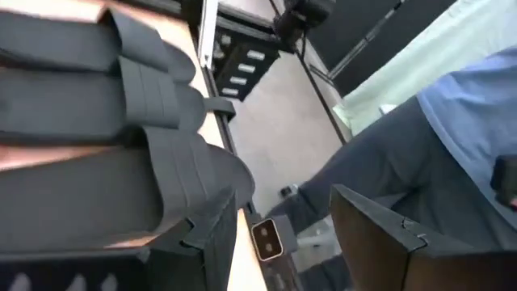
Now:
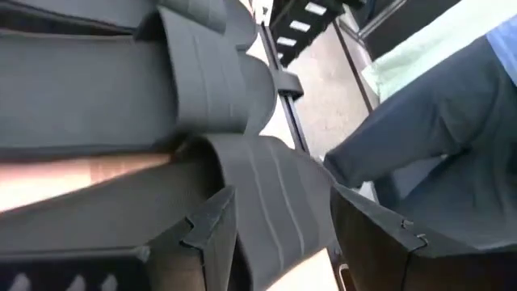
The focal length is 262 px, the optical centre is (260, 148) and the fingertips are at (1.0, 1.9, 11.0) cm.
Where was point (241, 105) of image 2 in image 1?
[174, 113]
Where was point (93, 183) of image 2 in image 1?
[61, 159]
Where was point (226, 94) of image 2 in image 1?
[161, 103]
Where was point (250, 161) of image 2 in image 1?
[174, 147]
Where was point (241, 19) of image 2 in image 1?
[184, 63]
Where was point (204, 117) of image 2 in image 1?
[143, 115]
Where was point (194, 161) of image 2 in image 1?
[141, 148]
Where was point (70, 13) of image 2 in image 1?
[60, 60]
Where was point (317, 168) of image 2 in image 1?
[235, 161]
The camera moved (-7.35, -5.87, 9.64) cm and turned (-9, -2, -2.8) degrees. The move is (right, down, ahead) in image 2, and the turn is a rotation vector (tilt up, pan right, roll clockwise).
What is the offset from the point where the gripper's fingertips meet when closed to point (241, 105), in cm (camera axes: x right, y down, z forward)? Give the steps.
In image 1: (174, 113)
Lens distortion: small
With the camera's turn undone = (174, 113) rotated by (9, 2, 2.8) degrees = (184, 66)
Disparity in x = 184 - 241 = -57 px
Pixels from centre = 184 - 260 = -76 px
Depth = (focal length · move right - pixels from centre · move ahead) / disparity = (262 · (-7.35) - (-76) · 9.64) / (-57) = (-1925.7 - (-732.64)) / (-57) = -1193.06 / (-57) = 20.9 cm
Right of the camera = (x - centre x) · depth / focal length = (241 - 260) · 20.9 / 262 = -1.5 cm
Down from the camera = (y - centre y) · depth / focal length = (105 - 148) · 20.9 / 262 = -3.4 cm
From the fingertips = (right, down, depth) - fingertips = (-1.5, -3.4, 20.9) - (1.0, 1.9, 11.0) = (-2.5, -5.3, 9.9) cm
If I closed now, would that point be between the fingertips? no
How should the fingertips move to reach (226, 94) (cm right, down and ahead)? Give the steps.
In image 1: (161, 103)
Lens distortion: small
With the camera's turn undone = (161, 103) rotated by (9, 2, 2.8) degrees = (171, 55)
Disparity in x = 171 - 226 = -55 px
Pixels from centre = 171 - 260 = -89 px
Depth = (focal length · move right - pixels from centre · move ahead) / disparity = (262 · (-7.35) - (-89) · 9.64) / (-55) = (-1925.7 - (-857.96)) / (-55) = -1067.74 / (-55) = 19.4 cm
Right of the camera = (x - centre x) · depth / focal length = (226 - 260) · 19.4 / 262 = -2.5 cm
Down from the camera = (y - centre y) · depth / focal length = (94 - 148) · 19.4 / 262 = -4.0 cm
From the fingertips = (right, down, depth) - fingertips = (-2.5, -4.0, 19.4) - (1.0, 1.9, 11.0) = (-3.5, -5.9, 8.4) cm
If I closed now, would that point be between the fingertips? no
